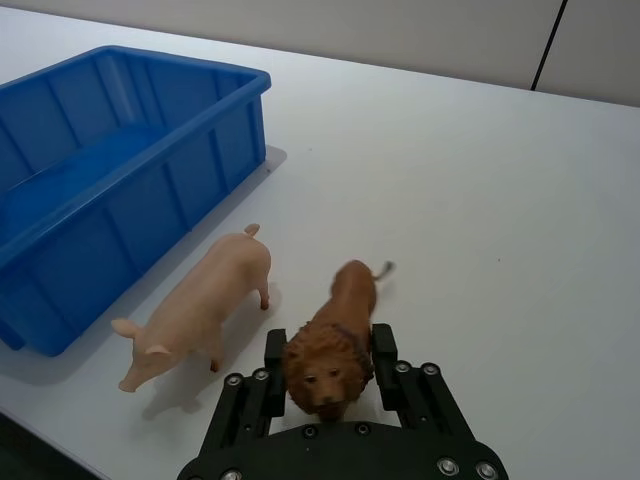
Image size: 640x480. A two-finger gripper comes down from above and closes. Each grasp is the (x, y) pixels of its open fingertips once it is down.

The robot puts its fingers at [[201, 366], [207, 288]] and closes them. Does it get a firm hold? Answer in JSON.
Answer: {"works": false, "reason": "too_narrow"}

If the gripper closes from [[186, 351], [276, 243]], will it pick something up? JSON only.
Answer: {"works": false, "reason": "finger_hits_object"}

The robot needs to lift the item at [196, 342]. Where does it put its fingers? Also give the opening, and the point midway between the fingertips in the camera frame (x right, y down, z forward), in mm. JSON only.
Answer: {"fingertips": [[171, 284], [267, 353]], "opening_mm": 72, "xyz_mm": [-52, 39, 203]}

